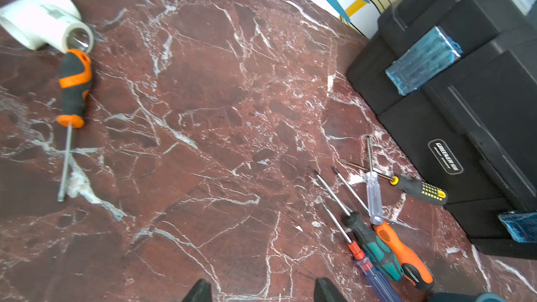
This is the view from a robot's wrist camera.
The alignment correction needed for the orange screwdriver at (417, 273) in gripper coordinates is 20.8 centimeters to the right and 15.0 centimeters down.
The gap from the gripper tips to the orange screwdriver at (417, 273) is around 28.4 centimeters.
